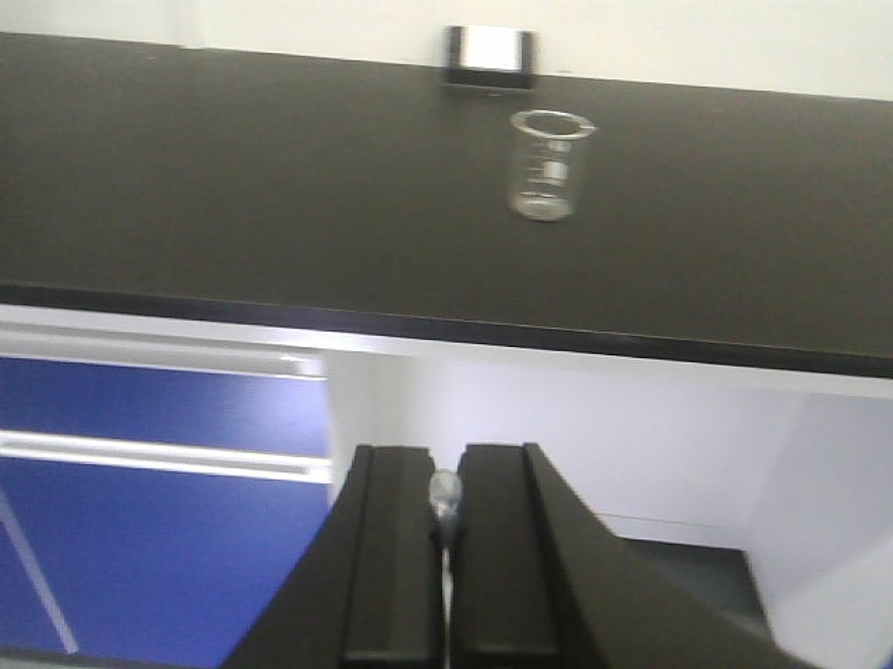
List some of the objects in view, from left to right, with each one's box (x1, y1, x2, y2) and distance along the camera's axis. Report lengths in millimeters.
blue drawer cabinet: [0, 360, 328, 668], 837 mm
clear glass beaker: [509, 110, 597, 222], 688 mm

